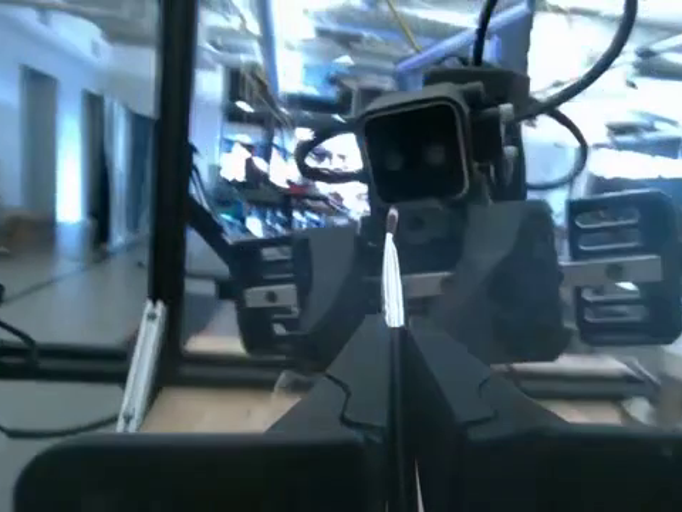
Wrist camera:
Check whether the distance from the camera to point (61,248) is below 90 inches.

no

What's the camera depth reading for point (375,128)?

roughly 7.8 inches

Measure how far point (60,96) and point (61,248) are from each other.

roughly 53.7 inches

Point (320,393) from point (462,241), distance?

roughly 5.1 inches

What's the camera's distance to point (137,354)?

roughly 20.0 inches

